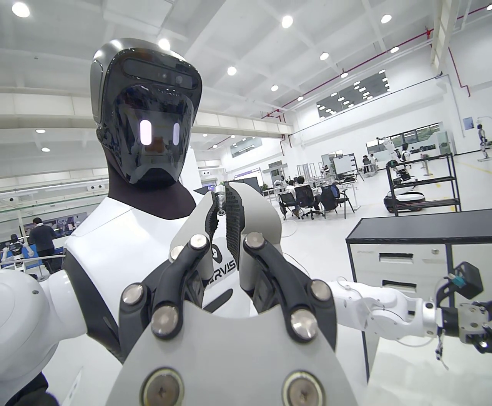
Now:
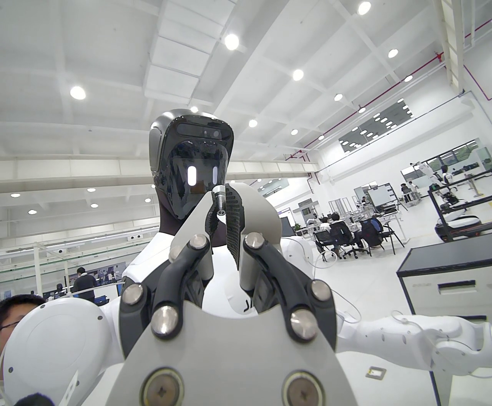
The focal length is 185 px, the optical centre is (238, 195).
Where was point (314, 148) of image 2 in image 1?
[292, 109]
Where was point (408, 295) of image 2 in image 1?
[352, 259]
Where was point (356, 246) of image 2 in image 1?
[313, 208]
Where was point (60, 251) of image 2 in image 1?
[11, 199]
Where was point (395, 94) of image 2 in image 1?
[379, 64]
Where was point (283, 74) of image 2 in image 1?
[272, 17]
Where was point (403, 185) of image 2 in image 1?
[364, 157]
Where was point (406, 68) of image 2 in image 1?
[395, 38]
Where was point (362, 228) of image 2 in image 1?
[322, 193]
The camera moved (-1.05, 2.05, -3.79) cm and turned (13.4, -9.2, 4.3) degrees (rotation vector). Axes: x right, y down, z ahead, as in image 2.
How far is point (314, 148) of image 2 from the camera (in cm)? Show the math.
In image 1: (292, 109)
Lens distortion: small
With the camera's turn undone = (292, 109) rotated by (-13.4, 9.2, -4.3) degrees = (315, 149)
Disparity in x = 315 - 314 = 1 px, too small to triangulate
Depth by eye ~ 776.9 cm
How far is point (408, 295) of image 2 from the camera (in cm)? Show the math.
In image 1: (352, 259)
Lens distortion: too large to triangulate
Depth by eye ~ 70.7 cm
